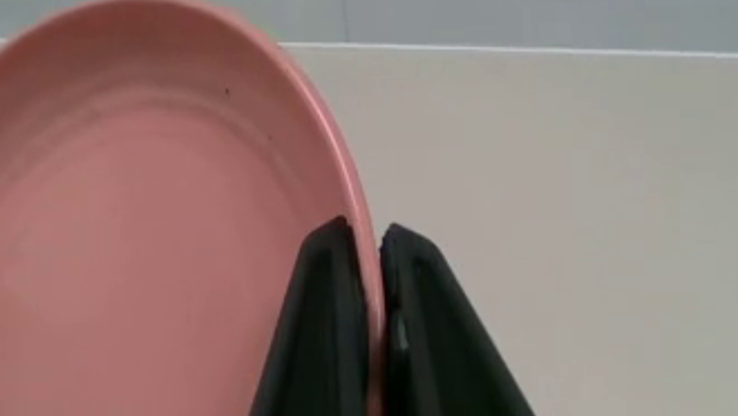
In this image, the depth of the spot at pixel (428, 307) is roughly 10 cm.
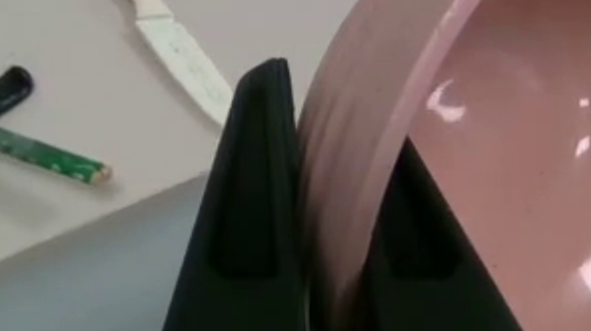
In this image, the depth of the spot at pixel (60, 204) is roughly 31 cm.
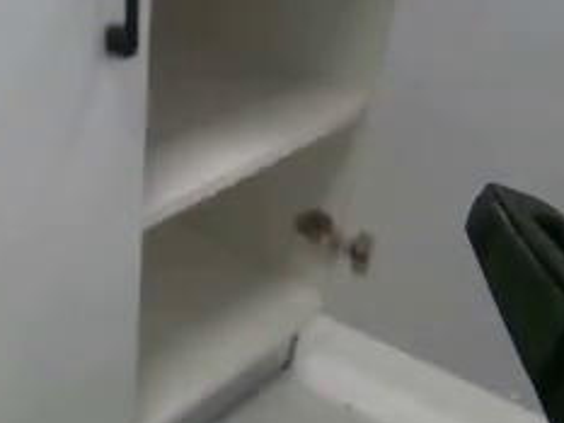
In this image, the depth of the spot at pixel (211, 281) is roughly 101 cm.
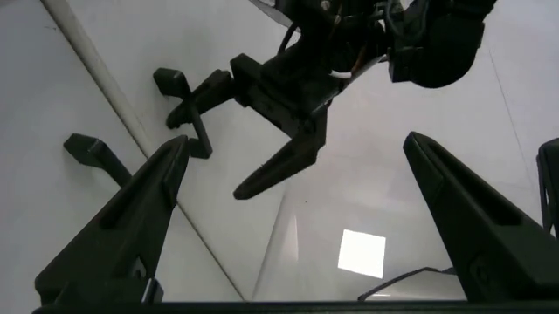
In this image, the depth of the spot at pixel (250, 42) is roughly 42 cm.
